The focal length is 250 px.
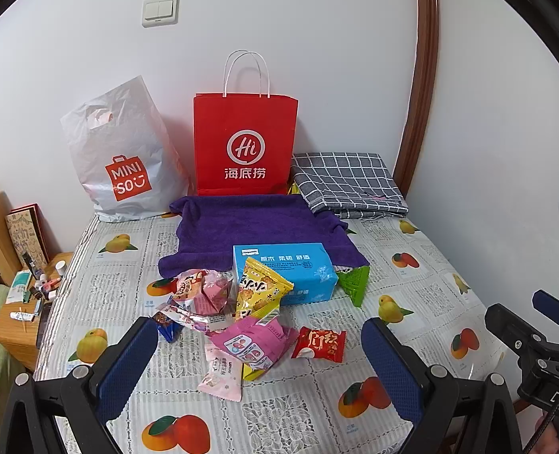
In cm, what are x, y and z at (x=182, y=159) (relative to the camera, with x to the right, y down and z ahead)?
(-25.7, -18.6, 60.5)

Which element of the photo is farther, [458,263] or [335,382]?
[458,263]

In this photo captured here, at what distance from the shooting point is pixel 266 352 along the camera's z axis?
25.1 cm

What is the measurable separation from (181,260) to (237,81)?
0.456 metres

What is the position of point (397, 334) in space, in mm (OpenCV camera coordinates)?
(196, 169, 337)

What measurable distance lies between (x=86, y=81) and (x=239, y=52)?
39.6cm

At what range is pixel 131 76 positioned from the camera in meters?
0.435

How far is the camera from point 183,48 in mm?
440

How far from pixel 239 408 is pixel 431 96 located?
0.950 metres

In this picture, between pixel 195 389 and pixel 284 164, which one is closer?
pixel 195 389

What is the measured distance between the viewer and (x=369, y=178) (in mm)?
708

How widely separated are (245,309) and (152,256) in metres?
0.244

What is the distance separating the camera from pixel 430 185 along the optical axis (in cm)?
71.3

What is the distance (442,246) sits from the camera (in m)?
0.683

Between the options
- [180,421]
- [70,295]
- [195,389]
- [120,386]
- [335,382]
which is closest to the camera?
[120,386]

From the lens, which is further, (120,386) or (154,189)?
(154,189)

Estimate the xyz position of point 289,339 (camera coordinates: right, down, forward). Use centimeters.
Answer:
(1.6, 15.5, 31.6)

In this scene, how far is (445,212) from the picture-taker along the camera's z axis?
66.4cm

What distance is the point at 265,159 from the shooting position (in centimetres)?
54.9

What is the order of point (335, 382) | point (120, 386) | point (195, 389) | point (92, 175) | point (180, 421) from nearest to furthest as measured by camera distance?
point (120, 386)
point (180, 421)
point (195, 389)
point (335, 382)
point (92, 175)

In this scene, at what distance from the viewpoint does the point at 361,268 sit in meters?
0.375

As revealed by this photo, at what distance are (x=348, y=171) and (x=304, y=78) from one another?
11.78 inches

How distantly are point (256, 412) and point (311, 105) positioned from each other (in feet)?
2.282
